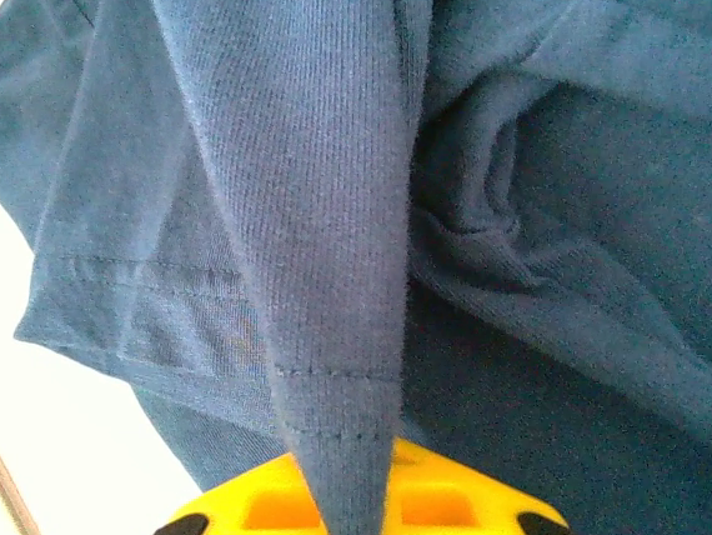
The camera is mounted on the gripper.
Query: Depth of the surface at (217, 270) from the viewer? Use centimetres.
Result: 12.3
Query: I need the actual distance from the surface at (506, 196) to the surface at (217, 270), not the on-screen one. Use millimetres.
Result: 73
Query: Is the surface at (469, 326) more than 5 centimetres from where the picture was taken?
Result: yes
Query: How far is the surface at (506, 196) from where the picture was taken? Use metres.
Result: 0.085
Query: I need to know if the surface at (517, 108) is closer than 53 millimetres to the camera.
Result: no
